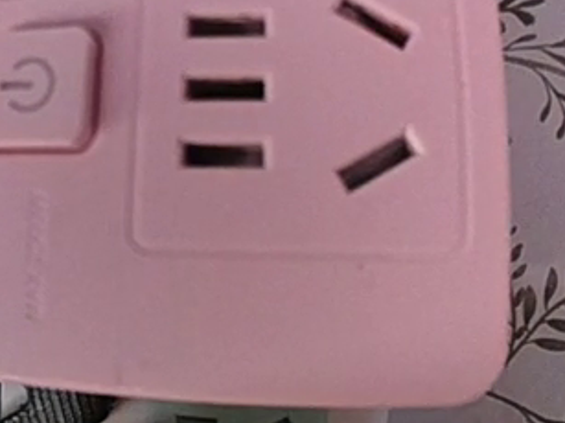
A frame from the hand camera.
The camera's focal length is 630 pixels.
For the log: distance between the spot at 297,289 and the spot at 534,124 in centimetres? 8.1 centimeters
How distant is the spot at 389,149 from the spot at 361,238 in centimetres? 0.9 centimeters
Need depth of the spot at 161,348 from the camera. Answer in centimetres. 6.3 centimeters
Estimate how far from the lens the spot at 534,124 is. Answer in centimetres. 12.2 centimeters
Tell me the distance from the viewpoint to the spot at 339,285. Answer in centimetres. 6.3 centimeters
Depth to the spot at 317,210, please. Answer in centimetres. 6.4 centimeters
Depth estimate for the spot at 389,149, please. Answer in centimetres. 6.4 centimeters
